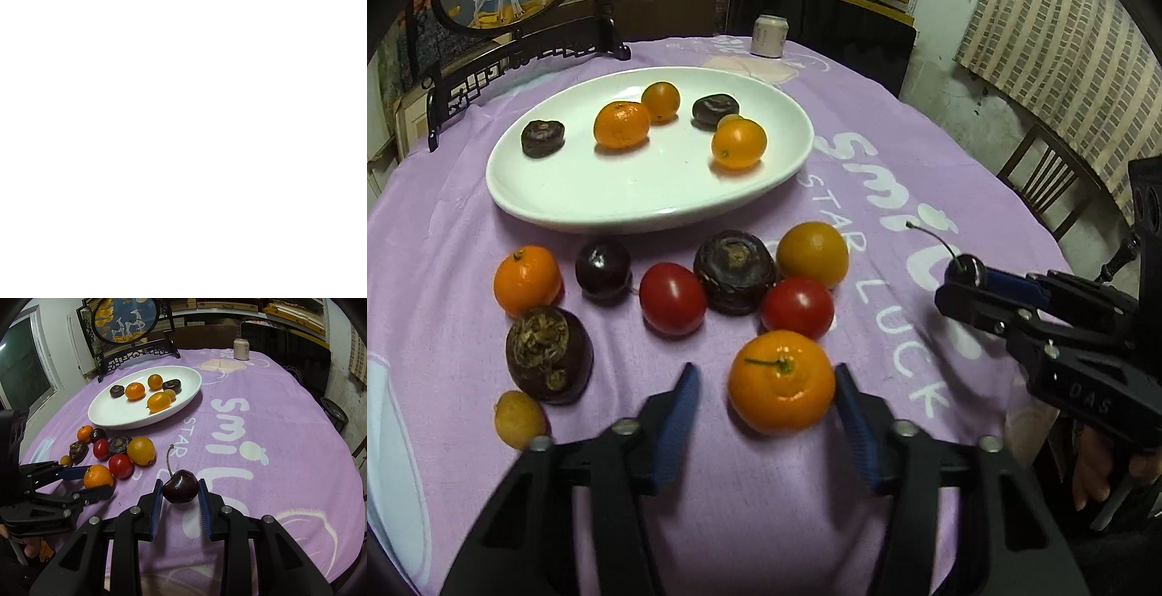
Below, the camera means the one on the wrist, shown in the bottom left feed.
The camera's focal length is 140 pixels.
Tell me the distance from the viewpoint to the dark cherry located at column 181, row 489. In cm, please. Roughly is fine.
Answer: The depth is 10 centimetres.
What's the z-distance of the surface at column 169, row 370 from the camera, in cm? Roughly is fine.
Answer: 34 centimetres or so.
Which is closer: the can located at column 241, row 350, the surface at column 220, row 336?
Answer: the can located at column 241, row 350
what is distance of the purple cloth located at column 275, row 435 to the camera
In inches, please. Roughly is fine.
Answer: The depth is 7 inches.
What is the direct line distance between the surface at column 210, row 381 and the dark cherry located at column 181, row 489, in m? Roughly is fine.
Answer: It comes to 0.30 metres.
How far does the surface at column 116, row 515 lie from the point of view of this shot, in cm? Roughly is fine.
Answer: I'd say 13 centimetres.
